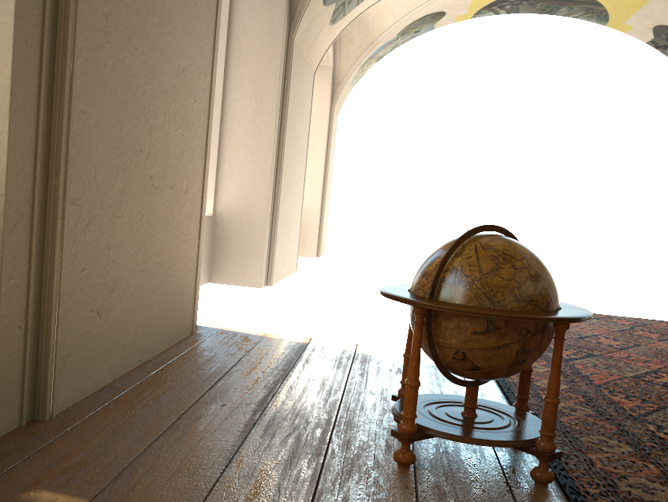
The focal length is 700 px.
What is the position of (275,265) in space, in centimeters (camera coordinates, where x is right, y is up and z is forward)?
(-103, -26, 1230)

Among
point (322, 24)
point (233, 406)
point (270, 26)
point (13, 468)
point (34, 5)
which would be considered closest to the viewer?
point (13, 468)

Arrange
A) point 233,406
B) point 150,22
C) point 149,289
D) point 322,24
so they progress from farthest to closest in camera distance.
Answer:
point 322,24, point 149,289, point 150,22, point 233,406

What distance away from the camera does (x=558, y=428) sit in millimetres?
5081

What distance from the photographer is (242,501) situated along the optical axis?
3356 millimetres

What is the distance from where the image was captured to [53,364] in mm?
4232

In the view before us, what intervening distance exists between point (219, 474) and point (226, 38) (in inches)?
357

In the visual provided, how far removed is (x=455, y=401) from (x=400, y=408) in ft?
1.66

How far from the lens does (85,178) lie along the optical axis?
14.6 ft

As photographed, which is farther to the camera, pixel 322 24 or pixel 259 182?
pixel 322 24

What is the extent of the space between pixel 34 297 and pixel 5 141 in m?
0.96

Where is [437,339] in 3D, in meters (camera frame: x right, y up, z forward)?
(0.60, -0.51, 4.10)

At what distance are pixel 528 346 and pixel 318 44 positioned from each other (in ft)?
36.1

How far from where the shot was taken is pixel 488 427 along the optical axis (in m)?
4.19

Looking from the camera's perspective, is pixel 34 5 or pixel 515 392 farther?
pixel 515 392

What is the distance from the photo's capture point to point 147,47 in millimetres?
5312

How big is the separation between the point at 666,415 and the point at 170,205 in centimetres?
454

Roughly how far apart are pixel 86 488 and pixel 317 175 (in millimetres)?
16350

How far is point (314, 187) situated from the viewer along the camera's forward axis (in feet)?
63.4

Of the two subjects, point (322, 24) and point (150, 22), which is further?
point (322, 24)

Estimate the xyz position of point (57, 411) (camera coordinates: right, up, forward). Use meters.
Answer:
(-1.75, -1.02, 4.35)

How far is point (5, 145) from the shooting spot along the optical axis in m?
3.69

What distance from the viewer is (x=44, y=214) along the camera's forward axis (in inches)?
162
